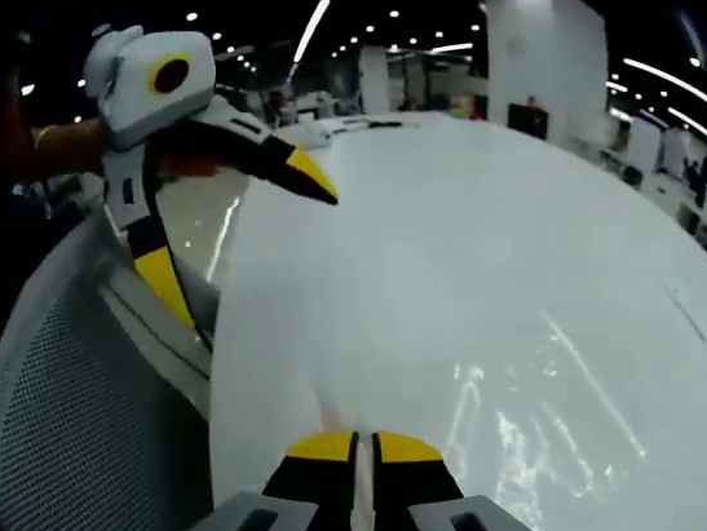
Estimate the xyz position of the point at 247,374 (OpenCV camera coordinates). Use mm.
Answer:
(-84, 83, 191)

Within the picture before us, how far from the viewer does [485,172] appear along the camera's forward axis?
0.520 m

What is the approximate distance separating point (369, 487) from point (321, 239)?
273mm

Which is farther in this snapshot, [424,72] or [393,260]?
[424,72]

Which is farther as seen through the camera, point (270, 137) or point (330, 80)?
point (330, 80)

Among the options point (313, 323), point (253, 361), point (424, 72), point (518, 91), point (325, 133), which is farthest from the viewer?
point (424, 72)

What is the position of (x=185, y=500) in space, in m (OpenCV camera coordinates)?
(-0.125, 0.162, 0.112)

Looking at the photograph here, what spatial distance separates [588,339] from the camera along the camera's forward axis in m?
0.175

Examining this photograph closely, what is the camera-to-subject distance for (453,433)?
5.52 inches

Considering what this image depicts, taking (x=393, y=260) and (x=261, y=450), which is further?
(x=393, y=260)

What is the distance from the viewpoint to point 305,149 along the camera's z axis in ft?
2.520

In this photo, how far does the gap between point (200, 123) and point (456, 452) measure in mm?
273

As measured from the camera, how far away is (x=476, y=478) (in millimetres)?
113

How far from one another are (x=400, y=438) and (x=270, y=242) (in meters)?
0.301

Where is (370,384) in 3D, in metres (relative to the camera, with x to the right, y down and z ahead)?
(0.011, 0.082, 0.177)

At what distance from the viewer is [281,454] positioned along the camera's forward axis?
0.456 ft

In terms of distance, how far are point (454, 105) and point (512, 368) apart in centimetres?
560.3

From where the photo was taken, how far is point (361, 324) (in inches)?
8.71

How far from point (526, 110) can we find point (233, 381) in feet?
8.962

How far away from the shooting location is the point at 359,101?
5.016 metres

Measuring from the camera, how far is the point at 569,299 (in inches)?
8.54

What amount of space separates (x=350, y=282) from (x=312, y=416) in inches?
5.38

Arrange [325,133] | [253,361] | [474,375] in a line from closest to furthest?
[474,375] < [253,361] < [325,133]
